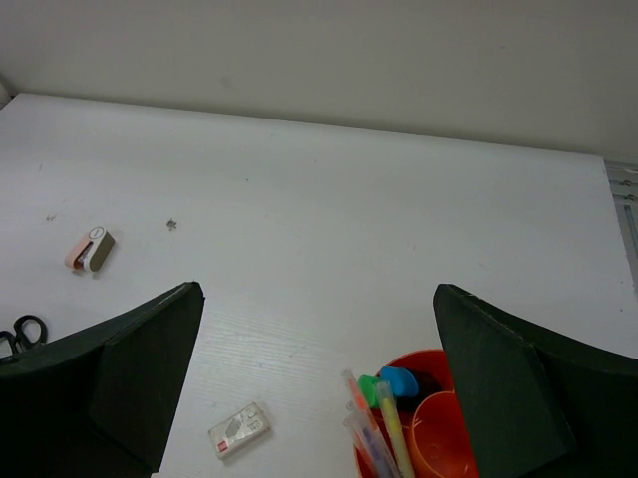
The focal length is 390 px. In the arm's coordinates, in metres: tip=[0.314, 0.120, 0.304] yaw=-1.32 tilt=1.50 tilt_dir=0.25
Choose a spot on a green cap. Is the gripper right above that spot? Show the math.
Green cap: pixel (366, 382)
Spot straight below the gripper: (338, 440)
Error right in the picture ≈ 0.026 m
Error up in the picture ≈ 0.024 m
Picture right, in the arm's axes = (cos(yaw), sin(yaw)) = (cos(-1.32), sin(-1.32)) = (0.248, -0.969)
Picture up, in the arm's axes = (-sin(yaw), cos(yaw)) = (0.969, 0.248)
Move = error right × picture right + error up × picture up = 0.026 × (0.248, -0.969) + 0.024 × (0.969, 0.248) = (0.030, -0.019) m
New position = tip + move = (0.314, 0.120) + (0.030, -0.019) = (0.344, 0.101) m
Distance to move = √(0.030² + (-0.019)²) = 0.036 m
Lined up (within 0.02 m)? 0.036 ≥ 0.02, so no
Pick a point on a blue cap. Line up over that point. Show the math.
Blue cap: pixel (404, 385)
Spot straight below the gripper: (338, 440)
Error right in the picture ≈ 0.056 m
Error up in the picture ≈ 0.021 m
Picture right, in the arm's axes = (cos(yaw), sin(yaw)) = (cos(-1.32), sin(-1.32)) = (0.248, -0.969)
Picture up, in the arm's axes = (-sin(yaw), cos(yaw)) = (0.969, 0.248)
Move = error right × picture right + error up × picture up = 0.056 × (0.248, -0.969) + 0.021 × (0.969, 0.248) = (0.034, -0.049) m
New position = tip + move = (0.314, 0.120) + (0.034, -0.049) = (0.348, 0.071) m
Distance to move = √(0.034² + (-0.049)²) = 0.060 m
Lined up before the move (within 0.02 m)? 0.060 ≥ 0.02, so no
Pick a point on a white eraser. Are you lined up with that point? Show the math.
White eraser: pixel (246, 425)
Spot straight below the gripper: (338, 440)
Error right in the picture ≈ -0.092 m
Error up in the picture ≈ 0.011 m
Picture right, in the arm's axes = (cos(yaw), sin(yaw)) = (cos(-1.32), sin(-1.32)) = (0.248, -0.969)
Picture up, in the arm's axes = (-sin(yaw), cos(yaw)) = (0.969, 0.248)
Move = error right × picture right + error up × picture up = -0.092 × (0.248, -0.969) + 0.011 × (0.969, 0.248) = (-0.012, 0.092) m
New position = tip + move = (0.314, 0.120) + (-0.012, 0.092) = (0.302, 0.212) m
Distance to move = √((-0.012)² + 0.092²) = 0.093 m
Lined up (within 0.02 m)? 0.093 ≥ 0.02, so no
